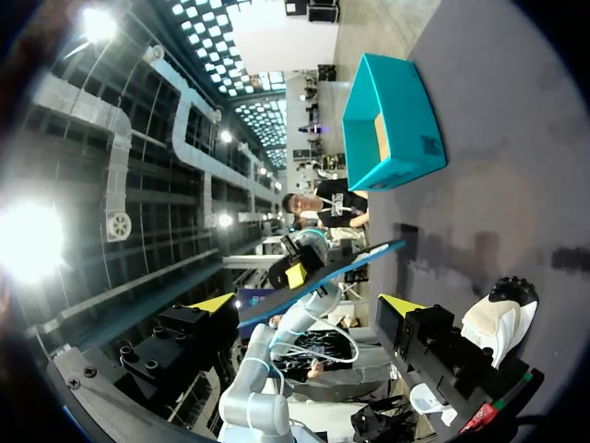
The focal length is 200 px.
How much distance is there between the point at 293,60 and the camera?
3895 mm

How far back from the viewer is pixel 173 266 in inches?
184.97

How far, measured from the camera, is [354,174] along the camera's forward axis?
66.8 centimetres

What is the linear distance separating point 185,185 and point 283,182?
3680mm

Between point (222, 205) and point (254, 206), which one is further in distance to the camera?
point (254, 206)

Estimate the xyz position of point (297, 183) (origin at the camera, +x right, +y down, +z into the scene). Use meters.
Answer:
(-0.375, -1.555, 6.783)

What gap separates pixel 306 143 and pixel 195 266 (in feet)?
19.22

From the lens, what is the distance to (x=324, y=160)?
15.146 feet

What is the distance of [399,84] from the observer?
31.0 centimetres

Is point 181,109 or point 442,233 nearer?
point 442,233

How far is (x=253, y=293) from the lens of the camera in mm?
1874

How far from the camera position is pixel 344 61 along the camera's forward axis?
311.6cm

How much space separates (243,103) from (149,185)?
481.0 centimetres

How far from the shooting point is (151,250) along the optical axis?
3889 mm

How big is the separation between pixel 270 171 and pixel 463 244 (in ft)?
24.94

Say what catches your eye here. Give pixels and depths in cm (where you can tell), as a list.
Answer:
- shoe (502, 318)
- insole (323, 278): 22.7 cm

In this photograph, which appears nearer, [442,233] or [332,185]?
[442,233]

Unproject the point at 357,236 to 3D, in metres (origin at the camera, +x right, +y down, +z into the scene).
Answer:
(0.743, 0.146, 2.863)
